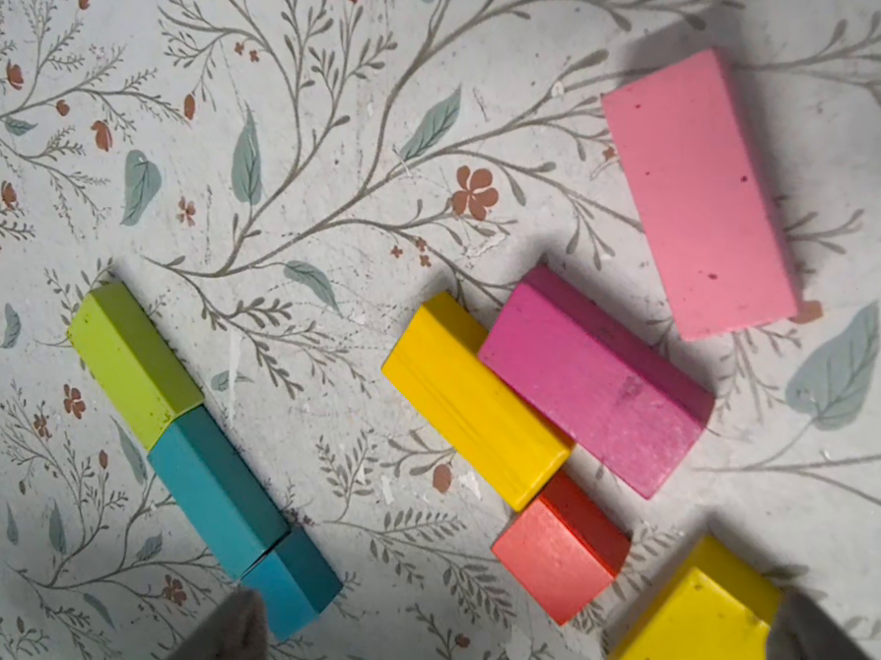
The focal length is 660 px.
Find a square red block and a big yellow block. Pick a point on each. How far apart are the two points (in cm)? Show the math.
Square red block: pixel (563, 547), depth ≈ 19.3 cm
Big yellow block: pixel (516, 448), depth ≈ 19.3 cm
Gap across the image ≈ 3.0 cm
Depth gap = 19.3 - 19.3 = 0.0 cm
Distance = √(gap across the image² + depth gap²) = √(3.0² + 0.0²) = 3.0 cm
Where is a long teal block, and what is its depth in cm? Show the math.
Position in the image: (228, 505)
Opposite edges: (170, 425), (262, 555)
Size in pixels = √((262 - 170)² + (555 - 425)²) = 159 px
Physical size ≈ 5.9 cm
Distance from the camera = focal length · physical size / size in pixels = 660 · 5.9 / 159 = 24.5 cm
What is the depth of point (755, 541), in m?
0.18
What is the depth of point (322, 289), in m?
0.23
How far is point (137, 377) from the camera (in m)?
0.26
